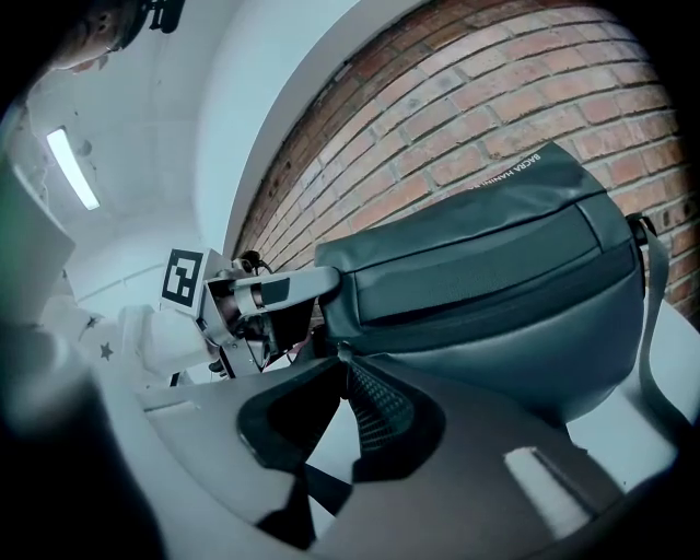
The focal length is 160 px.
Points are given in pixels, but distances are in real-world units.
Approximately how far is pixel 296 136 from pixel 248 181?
0.933 feet

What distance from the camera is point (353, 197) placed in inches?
16.82

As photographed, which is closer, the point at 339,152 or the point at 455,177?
the point at 455,177

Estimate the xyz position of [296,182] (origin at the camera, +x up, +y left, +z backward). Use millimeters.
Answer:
(357, 193, -544)

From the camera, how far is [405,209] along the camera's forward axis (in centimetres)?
35.5

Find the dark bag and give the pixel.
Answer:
(492, 272)

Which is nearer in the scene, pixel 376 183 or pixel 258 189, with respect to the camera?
pixel 376 183

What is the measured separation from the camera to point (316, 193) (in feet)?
1.663

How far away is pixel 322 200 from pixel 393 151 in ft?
0.879

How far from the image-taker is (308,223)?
0.579 meters

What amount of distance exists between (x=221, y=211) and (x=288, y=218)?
0.577 metres

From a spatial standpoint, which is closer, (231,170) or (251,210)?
(231,170)

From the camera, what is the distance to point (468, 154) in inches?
9.08

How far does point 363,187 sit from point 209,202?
1.289 meters

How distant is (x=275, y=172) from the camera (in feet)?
1.978

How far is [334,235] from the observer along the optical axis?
0.521m

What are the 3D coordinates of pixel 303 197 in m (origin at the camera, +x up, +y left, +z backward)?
(0.294, 0.165, -0.551)

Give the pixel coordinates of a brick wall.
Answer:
(438, 120)

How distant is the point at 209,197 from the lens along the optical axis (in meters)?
0.929
